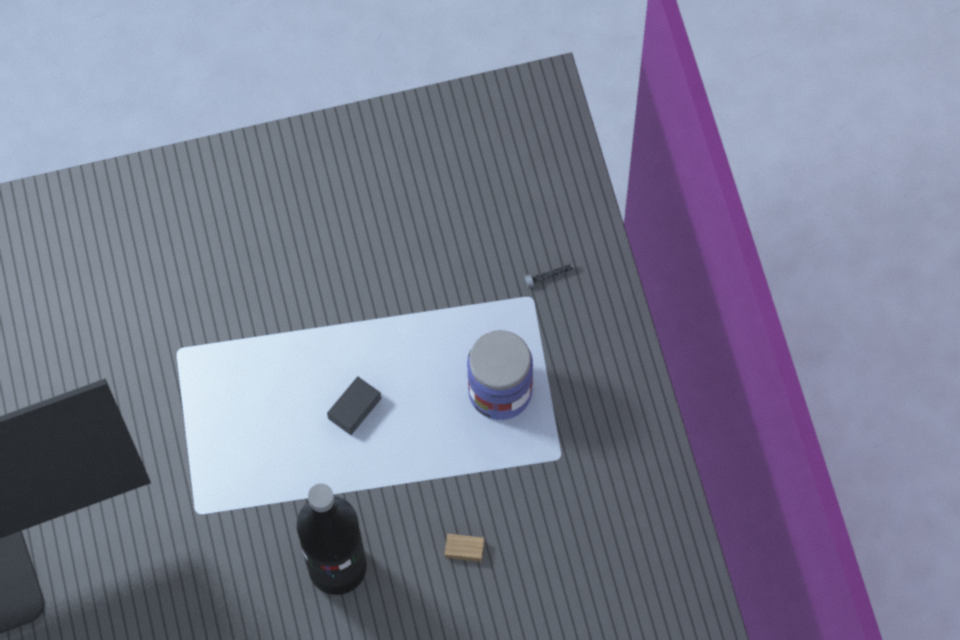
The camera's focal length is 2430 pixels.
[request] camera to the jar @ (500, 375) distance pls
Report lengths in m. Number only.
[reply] 3.1
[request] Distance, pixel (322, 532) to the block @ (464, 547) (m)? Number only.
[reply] 0.3
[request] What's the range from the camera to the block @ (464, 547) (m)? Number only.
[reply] 3.1
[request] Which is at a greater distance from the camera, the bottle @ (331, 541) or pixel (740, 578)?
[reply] pixel (740, 578)
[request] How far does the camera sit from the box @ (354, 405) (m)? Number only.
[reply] 3.2
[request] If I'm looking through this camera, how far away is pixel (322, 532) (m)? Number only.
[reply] 2.9
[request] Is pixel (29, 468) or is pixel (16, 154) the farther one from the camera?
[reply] pixel (16, 154)
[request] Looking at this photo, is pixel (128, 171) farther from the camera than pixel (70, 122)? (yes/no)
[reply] no
